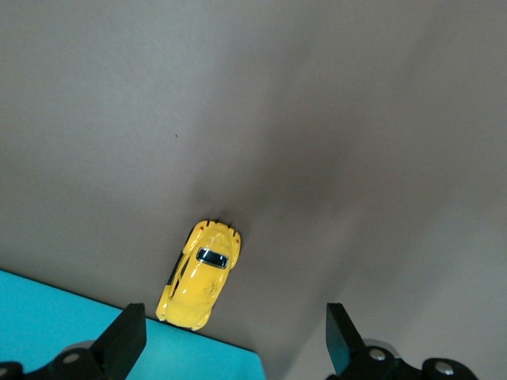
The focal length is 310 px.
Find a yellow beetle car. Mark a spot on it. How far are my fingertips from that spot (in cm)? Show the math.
Where the fingertips would meet: pixel (236, 309), depth ≈ 16.4 cm
Yellow beetle car: pixel (210, 253), depth ≈ 24.6 cm
Ahead = object depth - fingertip depth = 24.6 - 16.4 = 8.2 cm
Right of the fingertips ≈ -2.6 cm
Down from the fingertips ≈ -1.4 cm
Total distance = √(ahead² + right² + down²) = √(8.2² + (-2.6)² + (-1.4)²) = 8.7 cm
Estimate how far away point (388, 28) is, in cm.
23.8
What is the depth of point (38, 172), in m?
0.241
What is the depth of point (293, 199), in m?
0.274
